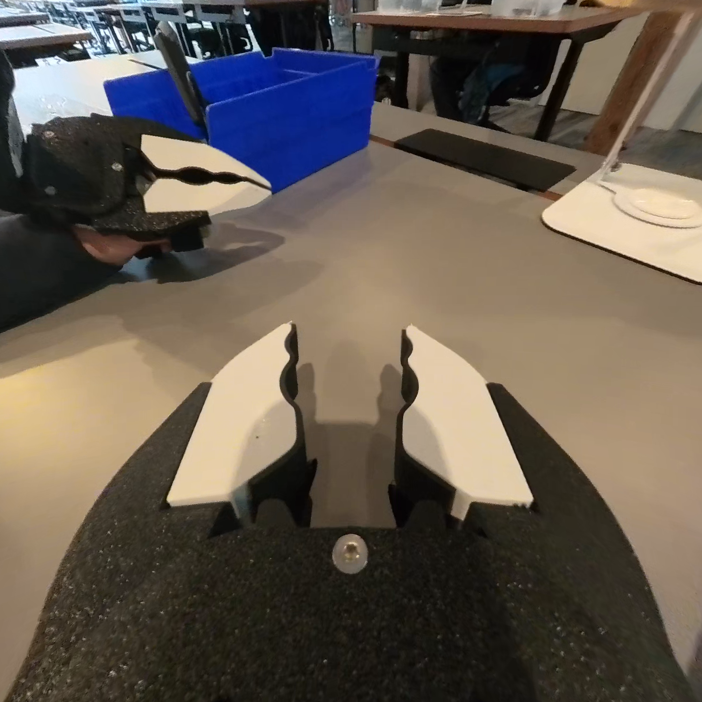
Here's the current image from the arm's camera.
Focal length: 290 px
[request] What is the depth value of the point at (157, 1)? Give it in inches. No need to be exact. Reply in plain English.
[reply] In camera coordinates, the point at (157, 1) has a depth of 125 in.
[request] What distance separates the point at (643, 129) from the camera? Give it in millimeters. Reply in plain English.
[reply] In camera coordinates, the point at (643, 129) has a depth of 2462 mm.
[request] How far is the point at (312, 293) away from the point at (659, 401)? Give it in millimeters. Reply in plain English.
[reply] The direct distance between the point at (312, 293) and the point at (659, 401) works out to 253 mm.
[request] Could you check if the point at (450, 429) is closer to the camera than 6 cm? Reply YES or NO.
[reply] NO
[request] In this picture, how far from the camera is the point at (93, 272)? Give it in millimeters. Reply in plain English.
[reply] The camera sees the point at (93, 272) at a depth of 259 mm.
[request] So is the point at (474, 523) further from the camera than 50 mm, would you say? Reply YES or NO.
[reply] YES
